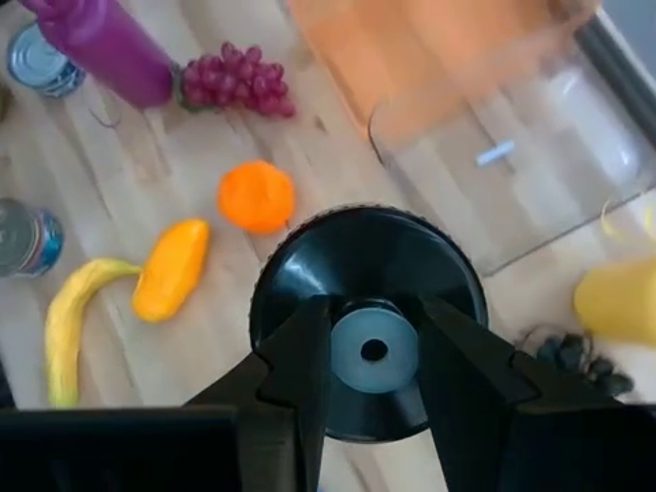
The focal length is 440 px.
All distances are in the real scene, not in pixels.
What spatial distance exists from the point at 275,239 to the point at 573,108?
0.336 m

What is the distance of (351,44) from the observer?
49.3 cm

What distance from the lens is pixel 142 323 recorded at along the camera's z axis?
1.604ft

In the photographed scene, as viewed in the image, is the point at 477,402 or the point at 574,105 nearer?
the point at 477,402

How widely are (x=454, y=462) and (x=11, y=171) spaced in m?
0.631

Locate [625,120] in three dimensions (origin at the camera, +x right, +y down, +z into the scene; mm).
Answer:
(298, -125, 434)

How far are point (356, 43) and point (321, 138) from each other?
116 millimetres

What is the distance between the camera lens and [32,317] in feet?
1.677

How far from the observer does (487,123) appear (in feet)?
1.501

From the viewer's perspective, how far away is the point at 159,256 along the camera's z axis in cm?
44.6

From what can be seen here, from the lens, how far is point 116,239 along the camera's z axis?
0.508m

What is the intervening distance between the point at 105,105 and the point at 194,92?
139mm

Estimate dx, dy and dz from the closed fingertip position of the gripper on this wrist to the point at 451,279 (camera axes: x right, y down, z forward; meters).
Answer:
(0.020, -0.009, 0.009)

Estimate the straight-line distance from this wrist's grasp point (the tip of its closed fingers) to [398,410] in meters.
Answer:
0.026

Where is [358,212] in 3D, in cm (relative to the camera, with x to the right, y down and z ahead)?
(0.8, -0.9, 12.0)

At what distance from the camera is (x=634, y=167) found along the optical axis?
427 mm

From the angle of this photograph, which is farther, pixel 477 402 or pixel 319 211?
pixel 319 211

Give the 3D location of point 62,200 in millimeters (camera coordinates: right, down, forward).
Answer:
(-313, -54, 526)

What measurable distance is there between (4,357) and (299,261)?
544mm

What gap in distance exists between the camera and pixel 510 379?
0.213 feet

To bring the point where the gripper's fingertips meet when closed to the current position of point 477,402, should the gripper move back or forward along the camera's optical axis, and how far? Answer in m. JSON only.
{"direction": "back", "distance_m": 0.041}

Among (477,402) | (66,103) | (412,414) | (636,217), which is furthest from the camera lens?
(66,103)

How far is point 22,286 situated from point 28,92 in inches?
9.56

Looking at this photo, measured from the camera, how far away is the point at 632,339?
1.125 feet

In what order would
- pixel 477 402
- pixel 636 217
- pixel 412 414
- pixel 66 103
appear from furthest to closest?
pixel 66 103
pixel 636 217
pixel 412 414
pixel 477 402

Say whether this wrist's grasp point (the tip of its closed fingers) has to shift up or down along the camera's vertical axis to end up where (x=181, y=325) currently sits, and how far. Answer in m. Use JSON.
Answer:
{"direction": "down", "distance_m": 0.068}

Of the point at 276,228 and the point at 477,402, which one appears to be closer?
the point at 477,402
